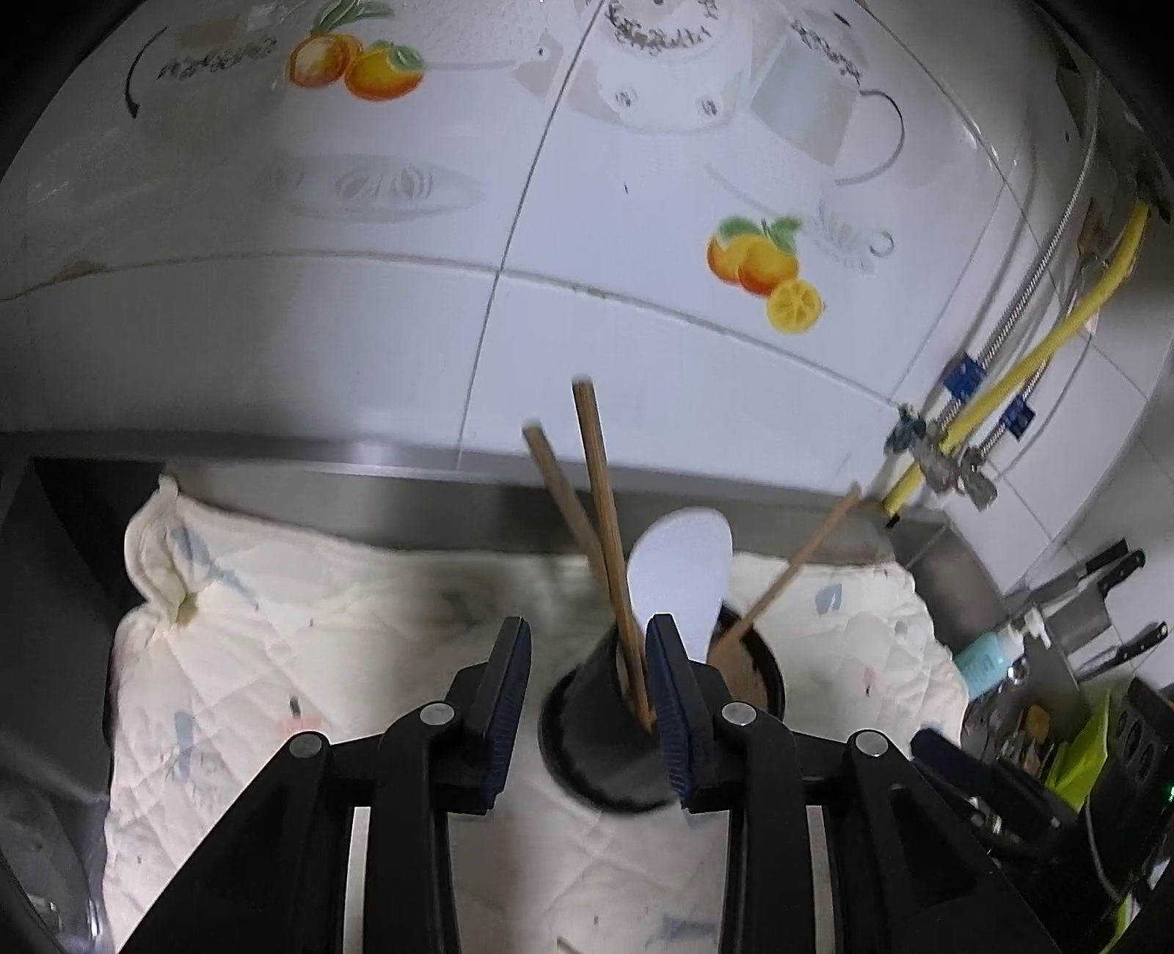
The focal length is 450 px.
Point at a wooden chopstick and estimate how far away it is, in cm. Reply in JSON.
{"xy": [556, 481], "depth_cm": 16.8}
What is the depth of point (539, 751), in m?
0.25
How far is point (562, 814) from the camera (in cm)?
22.7
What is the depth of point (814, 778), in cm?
6.2
